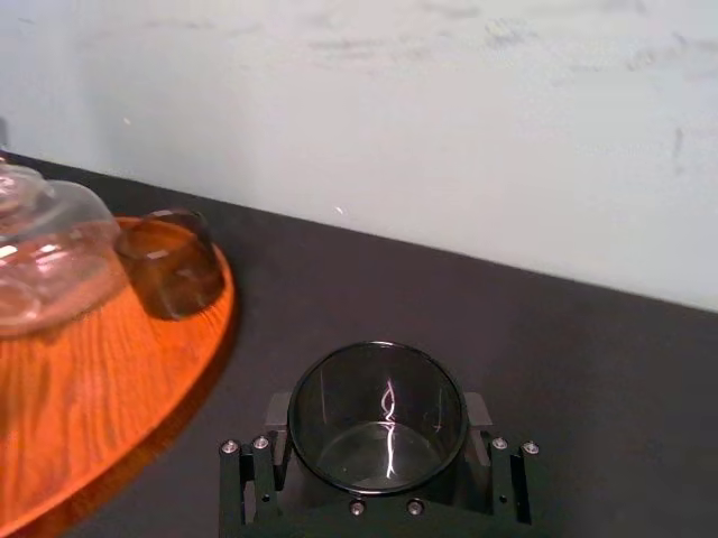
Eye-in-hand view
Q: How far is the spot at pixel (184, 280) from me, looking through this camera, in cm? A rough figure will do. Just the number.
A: 32
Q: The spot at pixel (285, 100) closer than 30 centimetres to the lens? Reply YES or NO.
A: NO.
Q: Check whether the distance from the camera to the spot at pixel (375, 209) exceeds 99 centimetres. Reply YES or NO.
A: NO.
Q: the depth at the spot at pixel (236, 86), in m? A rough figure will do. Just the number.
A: 0.41
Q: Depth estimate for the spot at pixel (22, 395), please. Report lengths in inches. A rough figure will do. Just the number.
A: 11
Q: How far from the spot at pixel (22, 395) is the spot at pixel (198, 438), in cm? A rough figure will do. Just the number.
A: 13
